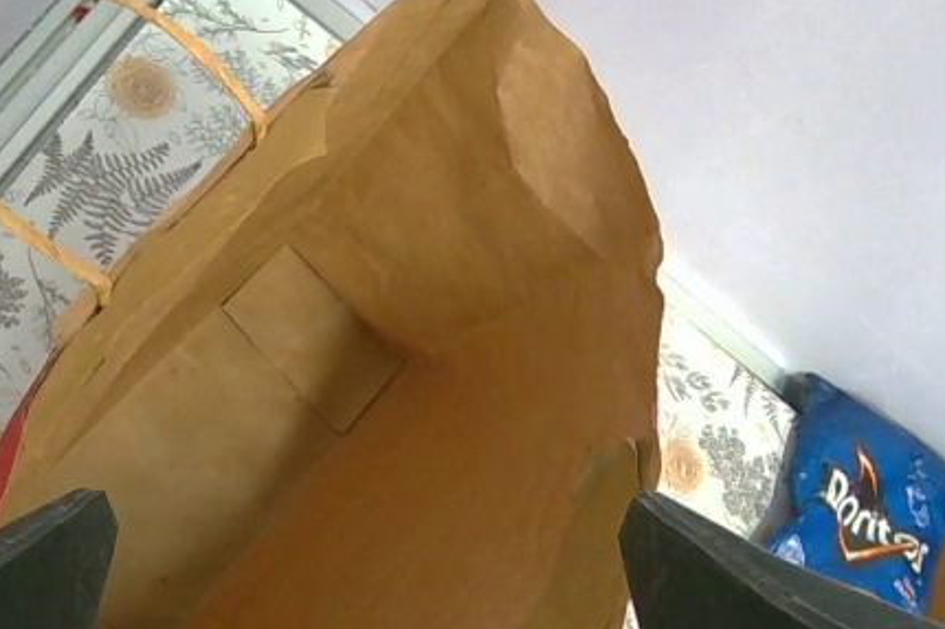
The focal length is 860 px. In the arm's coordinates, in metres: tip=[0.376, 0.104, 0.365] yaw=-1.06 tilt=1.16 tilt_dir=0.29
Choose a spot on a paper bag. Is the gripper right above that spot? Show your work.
Paper bag: at (352, 401)
Where the gripper would land: (91, 568)
Error right in the picture ≈ 0.151 m
Error up in the picture ≈ 0.106 m
Picture right, in the arm's axes = (cos(yaw), sin(yaw)) = (cos(-1.06), sin(-1.06)) = (0.489, -0.872)
Picture up, in the arm's axes = (-sin(yaw), cos(yaw)) = (0.872, 0.489)
Move = error right × picture right + error up × picture up = 0.151 × (0.489, -0.872) + 0.106 × (0.872, 0.489) = (0.166, -0.080) m
New position = tip + move = (0.376, 0.104) + (0.166, -0.080) = (0.542, 0.024) m
Length of the move = √(0.166² + (-0.080)²) = 0.184 m
Lined up (within 0.02 m)? 0.184 ≥ 0.02, so no
